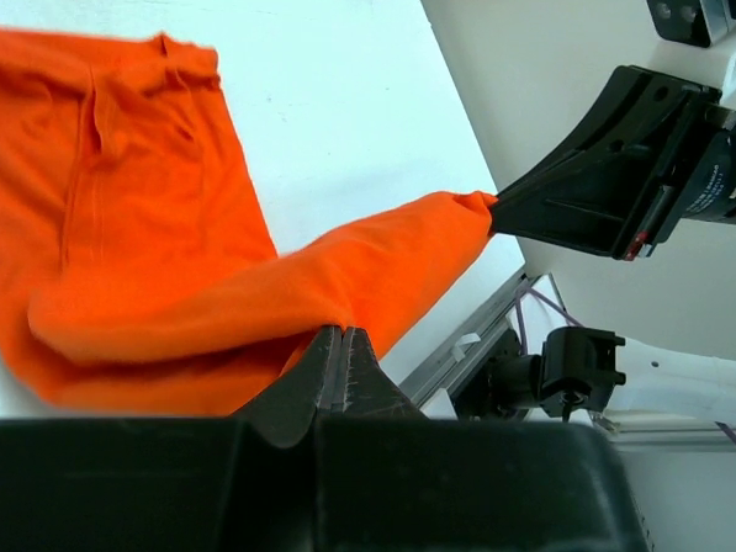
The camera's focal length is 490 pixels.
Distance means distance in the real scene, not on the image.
From the spot at x=80, y=409 to the spot at x=201, y=233 it is 0.140 m.
From where the picture was taken, the spot at x=470, y=386 is about 0.562 m away.
The Euclidean distance from the spot at x=513, y=169 to the spot at x=481, y=73 measures 0.155 m.
Of the two, the spot at x=201, y=233 and the spot at x=80, y=409, the farther is the spot at x=201, y=233.
Of the spot at x=513, y=169 and the spot at x=15, y=274, the shallower in depth is the spot at x=15, y=274.
